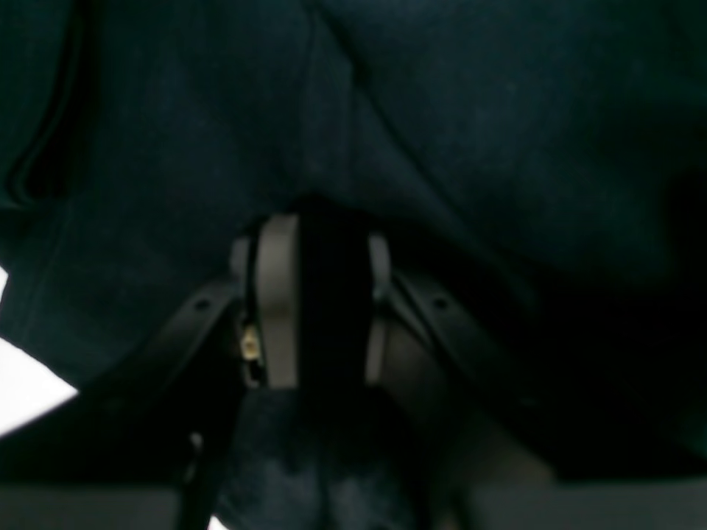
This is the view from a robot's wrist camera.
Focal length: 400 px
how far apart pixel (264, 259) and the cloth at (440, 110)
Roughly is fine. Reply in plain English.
Going straight from pixel (264, 259) to the cloth at (440, 110) covers 5 centimeters.
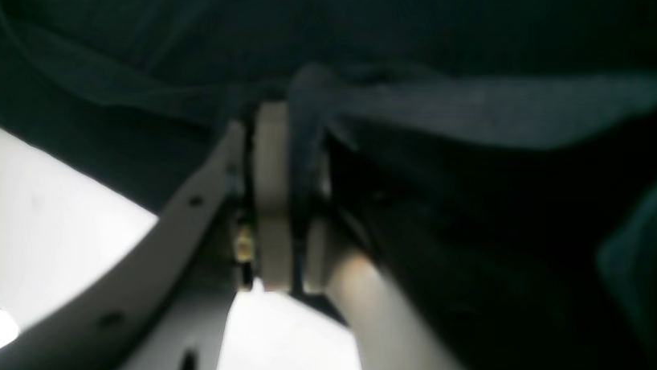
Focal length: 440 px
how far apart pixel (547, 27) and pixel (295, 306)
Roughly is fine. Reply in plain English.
Going straight from pixel (547, 27) to pixel (295, 306) covers 18 centimeters.
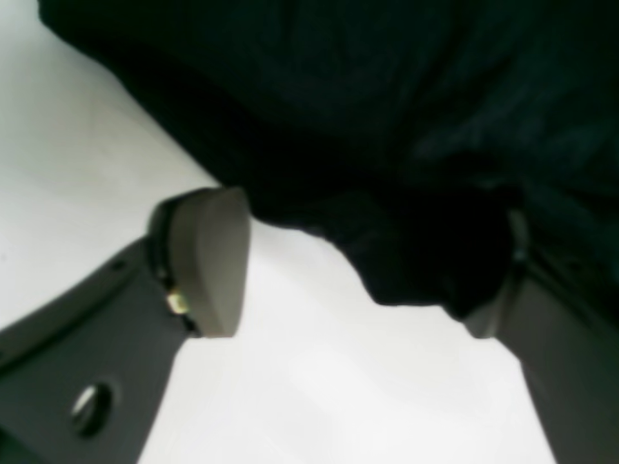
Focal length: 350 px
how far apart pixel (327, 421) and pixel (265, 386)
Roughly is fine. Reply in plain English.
Going straight from pixel (327, 421) to pixel (265, 386) covers 3 centimeters.
